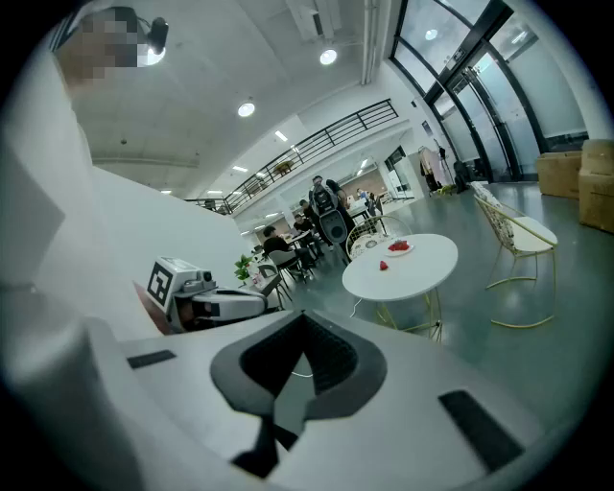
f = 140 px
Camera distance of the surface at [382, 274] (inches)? 20.5 in
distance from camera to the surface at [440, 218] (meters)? 2.172 m
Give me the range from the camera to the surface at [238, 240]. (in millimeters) 3780 mm
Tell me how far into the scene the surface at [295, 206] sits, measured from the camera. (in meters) 5.415 m
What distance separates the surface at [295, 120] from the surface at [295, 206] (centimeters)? 314.9 cm
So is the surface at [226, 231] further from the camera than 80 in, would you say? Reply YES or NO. YES
